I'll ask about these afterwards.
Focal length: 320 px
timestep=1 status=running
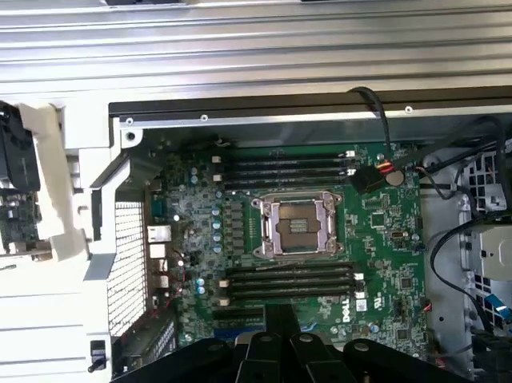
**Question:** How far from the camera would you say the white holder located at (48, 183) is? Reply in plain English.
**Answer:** Looking through the camera, the white holder located at (48, 183) is about 14.4 inches away.

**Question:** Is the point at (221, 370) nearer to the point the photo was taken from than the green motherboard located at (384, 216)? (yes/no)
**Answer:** yes

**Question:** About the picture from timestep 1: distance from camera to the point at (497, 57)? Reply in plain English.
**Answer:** The point at (497, 57) sits 15.0 inches from the camera.

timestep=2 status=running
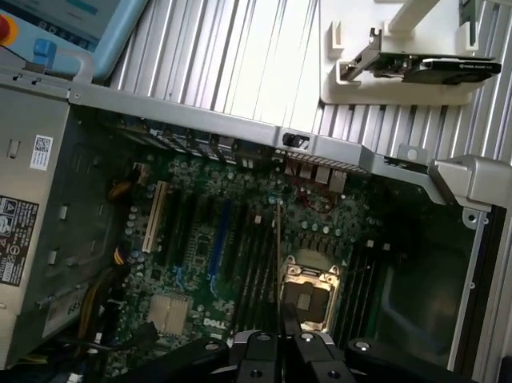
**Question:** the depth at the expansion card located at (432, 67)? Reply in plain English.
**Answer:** Seen from the camera, the expansion card located at (432, 67) lies at a depth of 13.0 inches.

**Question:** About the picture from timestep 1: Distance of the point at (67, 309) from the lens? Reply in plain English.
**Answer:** Looking through the camera, the point at (67, 309) is about 14.7 inches away.

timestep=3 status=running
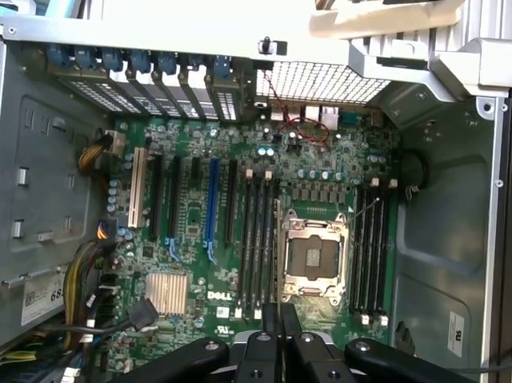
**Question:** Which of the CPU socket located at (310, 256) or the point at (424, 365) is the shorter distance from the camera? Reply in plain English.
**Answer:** Comparing the CPU socket located at (310, 256) with the point at (424, 365), the nearer to the camera is the point at (424, 365).

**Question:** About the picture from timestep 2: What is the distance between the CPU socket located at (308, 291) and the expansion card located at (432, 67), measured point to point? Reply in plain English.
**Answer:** A string stretched from the CPU socket located at (308, 291) to the expansion card located at (432, 67) would measure 11.3 inches.

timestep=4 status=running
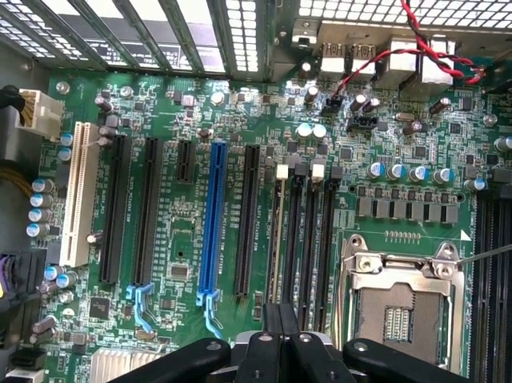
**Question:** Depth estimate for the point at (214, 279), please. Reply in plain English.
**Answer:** Measured from the camera, the point at (214, 279) is 7.5 inches away.

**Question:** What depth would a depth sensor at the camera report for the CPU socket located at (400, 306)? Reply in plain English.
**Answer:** Measured from the camera, the CPU socket located at (400, 306) is 7.4 inches away.

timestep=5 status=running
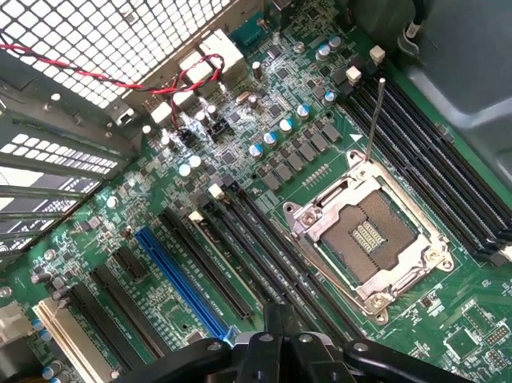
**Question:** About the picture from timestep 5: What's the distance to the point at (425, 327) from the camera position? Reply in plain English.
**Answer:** The camera sees the point at (425, 327) at a depth of 8.1 inches.

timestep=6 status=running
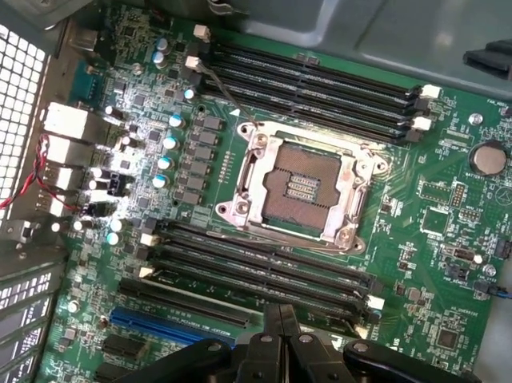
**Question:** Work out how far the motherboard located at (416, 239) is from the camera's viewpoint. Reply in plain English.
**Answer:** The motherboard located at (416, 239) appears at a camera distance of 8.3 inches.

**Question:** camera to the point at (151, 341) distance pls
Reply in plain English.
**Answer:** The depth at the point at (151, 341) is 8.5 inches.

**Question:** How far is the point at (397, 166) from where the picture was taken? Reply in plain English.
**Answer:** The distance from the camera to the point at (397, 166) is 8.3 inches.

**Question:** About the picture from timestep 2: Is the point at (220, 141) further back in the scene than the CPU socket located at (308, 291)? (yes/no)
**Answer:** no

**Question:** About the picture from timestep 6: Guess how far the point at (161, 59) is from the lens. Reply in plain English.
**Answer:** The point at (161, 59) appears at a camera distance of 8.2 inches.

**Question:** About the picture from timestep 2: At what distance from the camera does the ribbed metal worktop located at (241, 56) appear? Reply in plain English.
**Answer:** Looking through the camera, the ribbed metal worktop located at (241, 56) is about 16.0 inches away.

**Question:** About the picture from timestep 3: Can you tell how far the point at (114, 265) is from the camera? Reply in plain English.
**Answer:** Relative to the camera, the point at (114, 265) sits at a depth of 13.2 inches.

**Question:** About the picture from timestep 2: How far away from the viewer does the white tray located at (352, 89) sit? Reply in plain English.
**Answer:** The depth at the white tray located at (352, 89) is 15.1 inches.

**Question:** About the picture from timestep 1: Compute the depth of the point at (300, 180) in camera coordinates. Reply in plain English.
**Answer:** The point at (300, 180) has a depth from the camera of 14.2 inches.

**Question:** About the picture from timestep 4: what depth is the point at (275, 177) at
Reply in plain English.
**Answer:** The point at (275, 177) lies at roughly 7.7 inches from the camera.

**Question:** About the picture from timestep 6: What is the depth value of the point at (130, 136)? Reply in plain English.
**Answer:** The picture puts the point at (130, 136) at a depth of 8.5 inches.

